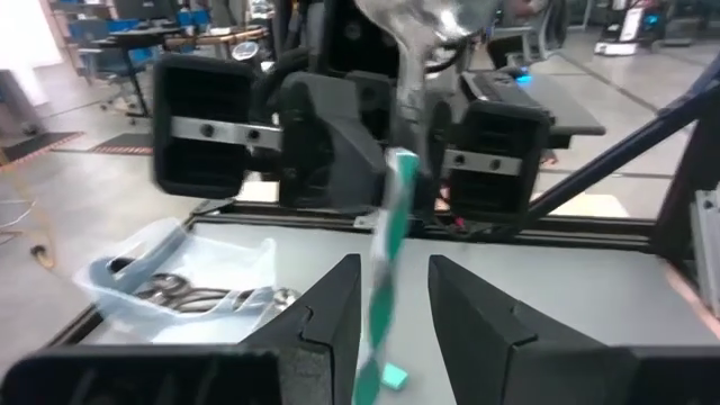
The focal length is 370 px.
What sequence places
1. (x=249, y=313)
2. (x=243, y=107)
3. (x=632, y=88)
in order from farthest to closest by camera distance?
(x=632, y=88) → (x=249, y=313) → (x=243, y=107)

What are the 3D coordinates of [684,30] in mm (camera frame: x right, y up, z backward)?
(4375, 2382, -4914)

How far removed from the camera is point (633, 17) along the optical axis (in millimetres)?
4896

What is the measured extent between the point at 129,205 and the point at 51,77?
3327 mm

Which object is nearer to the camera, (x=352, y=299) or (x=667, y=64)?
(x=352, y=299)

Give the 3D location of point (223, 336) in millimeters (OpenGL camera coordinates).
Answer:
(-163, -153, -422)

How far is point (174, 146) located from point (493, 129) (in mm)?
150

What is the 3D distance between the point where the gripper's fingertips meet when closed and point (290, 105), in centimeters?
8.1

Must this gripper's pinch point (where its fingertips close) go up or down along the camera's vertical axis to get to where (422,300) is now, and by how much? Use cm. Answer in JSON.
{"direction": "down", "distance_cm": 10.0}

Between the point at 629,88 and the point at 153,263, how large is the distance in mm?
4808

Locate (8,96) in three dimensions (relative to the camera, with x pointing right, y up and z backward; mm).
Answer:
(-3775, 1166, -3841)

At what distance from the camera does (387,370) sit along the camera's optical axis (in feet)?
1.18

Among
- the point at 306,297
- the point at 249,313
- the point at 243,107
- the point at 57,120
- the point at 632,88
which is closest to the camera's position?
the point at 306,297

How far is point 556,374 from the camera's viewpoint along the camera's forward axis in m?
0.05

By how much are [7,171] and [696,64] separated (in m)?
7.71

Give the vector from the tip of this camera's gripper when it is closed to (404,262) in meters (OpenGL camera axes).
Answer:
(0.048, -0.062, -0.410)

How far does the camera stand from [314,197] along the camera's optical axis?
147mm

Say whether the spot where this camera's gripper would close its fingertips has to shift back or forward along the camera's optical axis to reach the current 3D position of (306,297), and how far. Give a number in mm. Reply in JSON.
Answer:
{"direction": "back", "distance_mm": 34}

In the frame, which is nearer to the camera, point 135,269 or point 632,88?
point 135,269

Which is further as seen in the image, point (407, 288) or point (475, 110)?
point (407, 288)

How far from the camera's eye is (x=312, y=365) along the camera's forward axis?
44mm

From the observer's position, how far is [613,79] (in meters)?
4.21

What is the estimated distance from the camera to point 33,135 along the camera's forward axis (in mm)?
4106

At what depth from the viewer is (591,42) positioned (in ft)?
17.42

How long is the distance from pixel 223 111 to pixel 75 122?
5.65 metres

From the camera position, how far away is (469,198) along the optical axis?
0.623 ft

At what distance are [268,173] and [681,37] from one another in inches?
273.99
